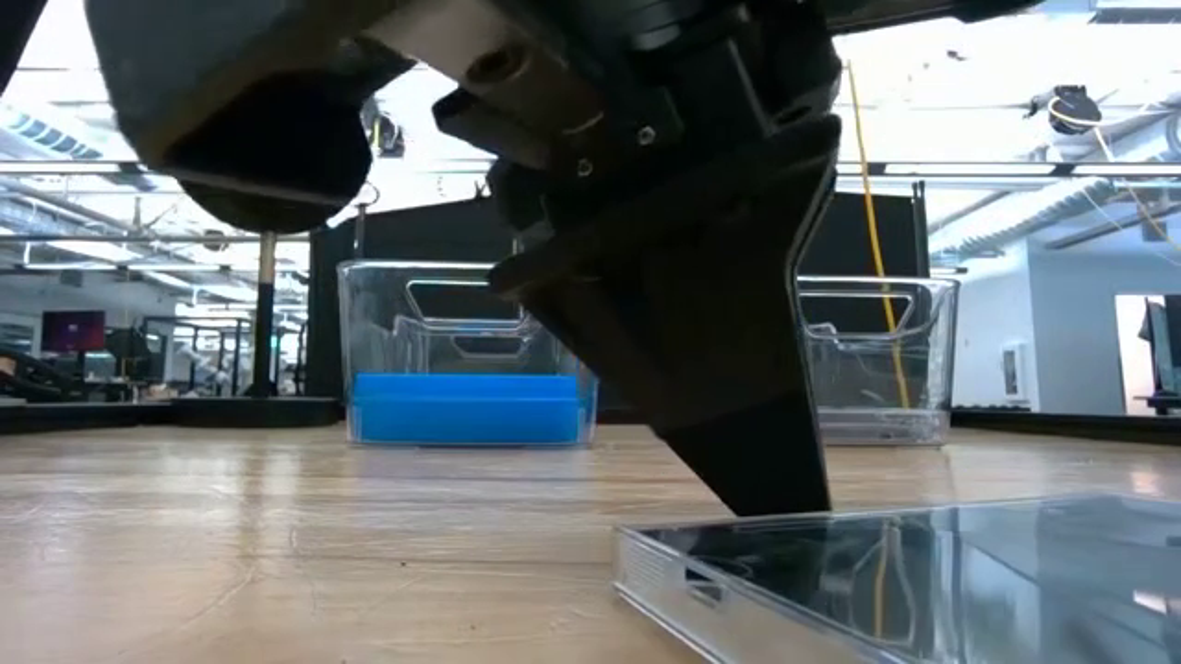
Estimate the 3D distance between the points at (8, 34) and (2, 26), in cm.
0.4
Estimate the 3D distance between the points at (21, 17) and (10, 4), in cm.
0.7
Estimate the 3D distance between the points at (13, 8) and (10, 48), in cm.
2.3
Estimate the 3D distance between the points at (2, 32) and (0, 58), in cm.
1.5
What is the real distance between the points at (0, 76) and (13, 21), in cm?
3.4
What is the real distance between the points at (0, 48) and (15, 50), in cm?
0.6
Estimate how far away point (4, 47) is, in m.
0.317
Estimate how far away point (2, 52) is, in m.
0.318
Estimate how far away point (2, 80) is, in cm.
32.7
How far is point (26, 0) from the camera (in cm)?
30.8
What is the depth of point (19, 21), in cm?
31.2
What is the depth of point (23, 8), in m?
0.309
